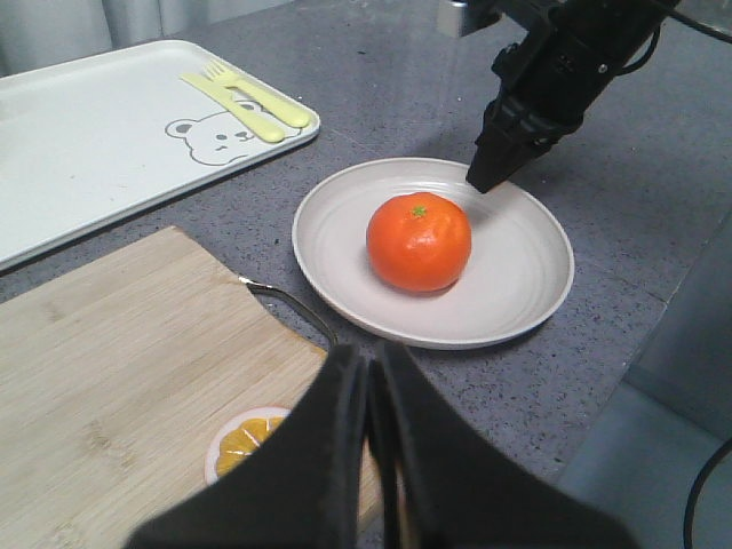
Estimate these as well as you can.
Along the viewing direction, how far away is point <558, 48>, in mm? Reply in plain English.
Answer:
Measured from the camera, point <558, 48> is 360 mm away.
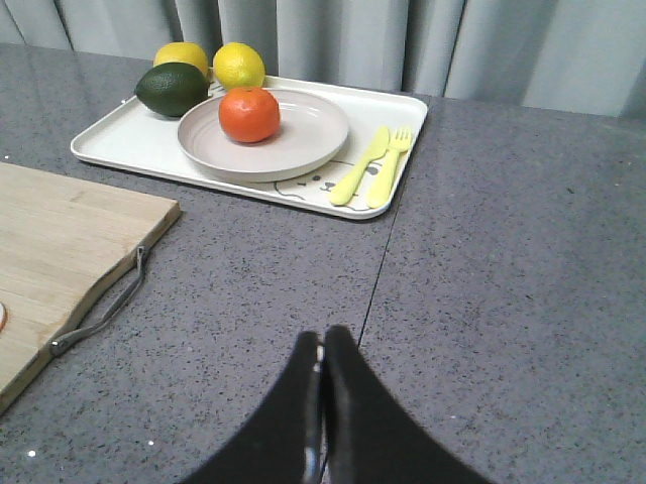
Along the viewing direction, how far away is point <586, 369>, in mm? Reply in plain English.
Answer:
Measured from the camera, point <586, 369> is 359 mm away.
